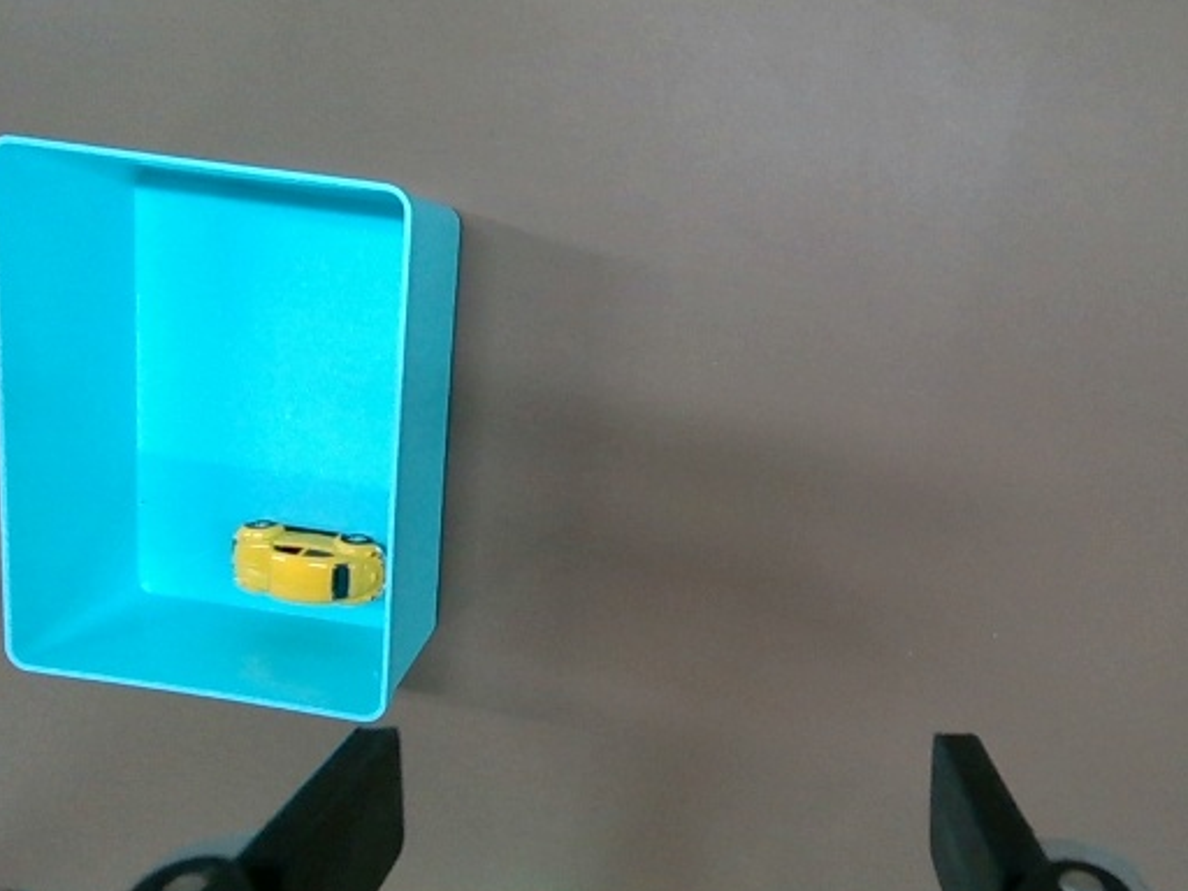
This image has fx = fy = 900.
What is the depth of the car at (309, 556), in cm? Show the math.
Physical size ≈ 4.8 cm
Opposite edges: (303, 601), (314, 530)
Size in pixels = √((314 - 303)² + (601 - 530)²) = 72 px
Depth = focal length · physical size / size in pixels = 900 · 4.8 / 72 = 60.0 cm
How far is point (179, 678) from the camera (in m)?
0.561
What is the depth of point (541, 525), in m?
0.624
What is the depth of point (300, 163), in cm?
58.8
